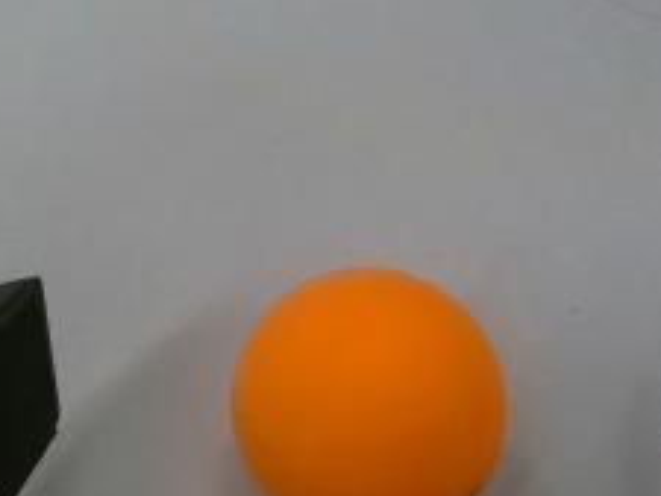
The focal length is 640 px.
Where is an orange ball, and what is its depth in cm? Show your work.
Pixel: (368, 406)
Edges: (256, 326), (481, 486)
Apparent size = √((481 - 256)² + (486 - 326)²) = 276 px
Real size ≈ 3.8 cm
Distance from the camera = focal length × real size / apparent size = 640 × 3.8 / 276 = 8.8 cm
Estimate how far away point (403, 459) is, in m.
0.08
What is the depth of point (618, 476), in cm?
11.3
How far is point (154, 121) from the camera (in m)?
0.15
